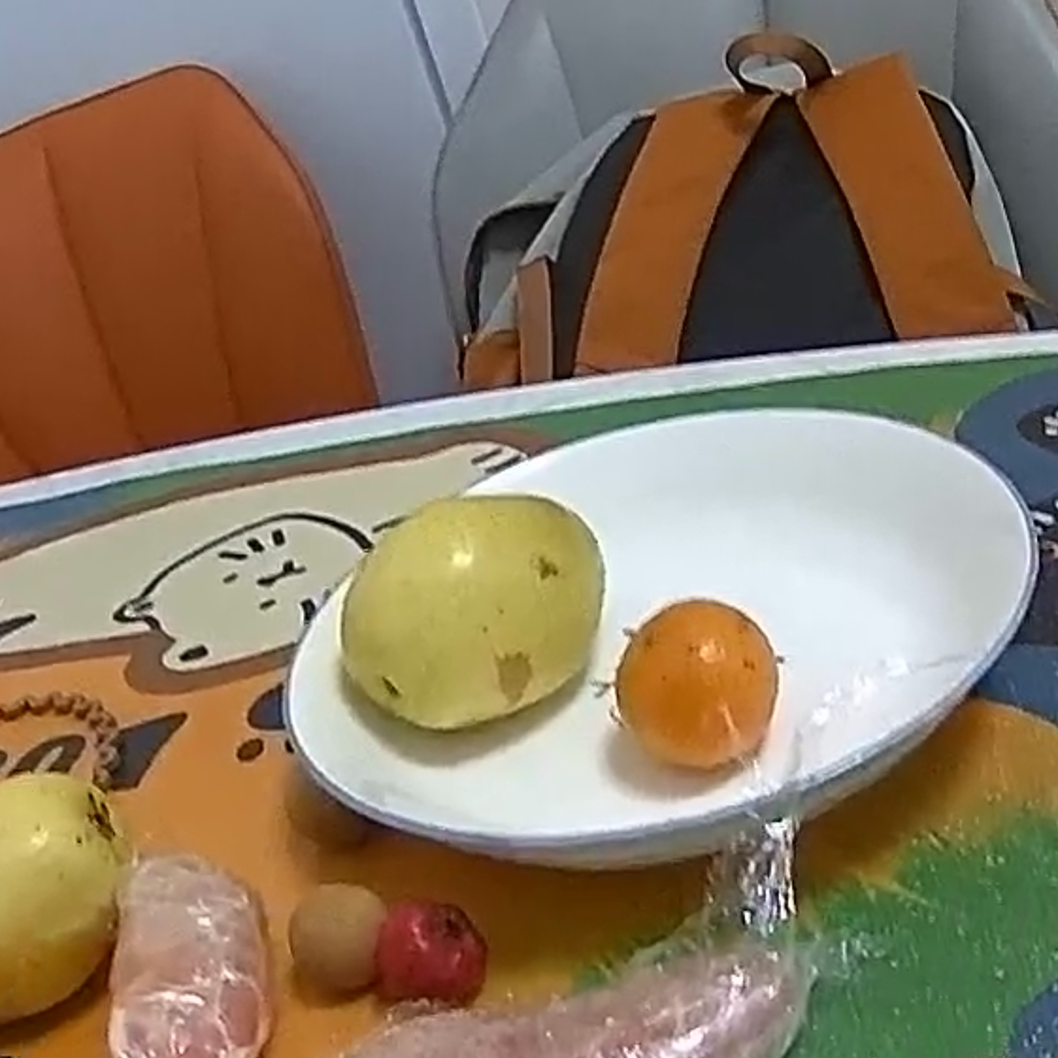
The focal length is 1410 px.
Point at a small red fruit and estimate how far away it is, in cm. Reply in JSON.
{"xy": [432, 955], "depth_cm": 31.6}
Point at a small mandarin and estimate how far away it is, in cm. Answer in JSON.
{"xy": [696, 681], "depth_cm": 34.0}
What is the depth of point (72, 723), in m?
0.50
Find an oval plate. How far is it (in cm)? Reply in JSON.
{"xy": [843, 545], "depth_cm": 40.8}
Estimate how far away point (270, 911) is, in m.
0.38
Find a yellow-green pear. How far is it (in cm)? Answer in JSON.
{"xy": [470, 634], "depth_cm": 37.1}
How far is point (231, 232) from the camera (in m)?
1.13
